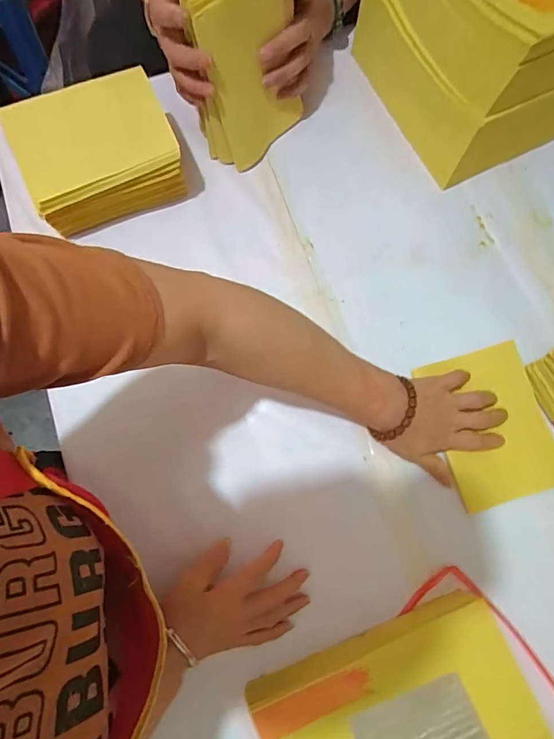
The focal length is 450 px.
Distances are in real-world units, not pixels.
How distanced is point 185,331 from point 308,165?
1.239 feet

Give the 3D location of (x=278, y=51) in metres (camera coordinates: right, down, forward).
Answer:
(-0.002, -0.330, 0.507)

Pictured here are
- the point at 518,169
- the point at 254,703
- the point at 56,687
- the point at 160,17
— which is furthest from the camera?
the point at 518,169

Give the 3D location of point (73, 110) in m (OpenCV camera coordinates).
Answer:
(-0.231, -0.285, 0.519)

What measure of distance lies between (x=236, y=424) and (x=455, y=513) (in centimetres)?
24.8

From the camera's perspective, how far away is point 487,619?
0.388 metres

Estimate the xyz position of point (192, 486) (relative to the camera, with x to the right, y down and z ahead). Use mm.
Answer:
(-91, 126, 460)

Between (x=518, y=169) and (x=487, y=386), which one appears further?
(x=518, y=169)

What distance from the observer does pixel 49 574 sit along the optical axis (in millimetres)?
186

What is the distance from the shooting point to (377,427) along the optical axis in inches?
16.53

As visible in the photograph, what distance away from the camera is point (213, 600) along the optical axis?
38.1cm

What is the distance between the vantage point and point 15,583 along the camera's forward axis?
171 millimetres

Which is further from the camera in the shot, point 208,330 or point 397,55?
point 397,55

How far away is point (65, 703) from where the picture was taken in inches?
7.17

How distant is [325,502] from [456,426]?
15.4 centimetres

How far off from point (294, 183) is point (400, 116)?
0.192 m

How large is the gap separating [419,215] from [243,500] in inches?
15.21

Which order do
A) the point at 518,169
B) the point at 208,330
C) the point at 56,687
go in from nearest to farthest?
1. the point at 56,687
2. the point at 208,330
3. the point at 518,169

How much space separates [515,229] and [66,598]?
23.24 inches

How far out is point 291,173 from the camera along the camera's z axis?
1.897 ft

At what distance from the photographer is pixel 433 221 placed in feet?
1.824

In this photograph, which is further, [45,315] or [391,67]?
[391,67]

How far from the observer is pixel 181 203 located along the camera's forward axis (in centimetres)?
56.0
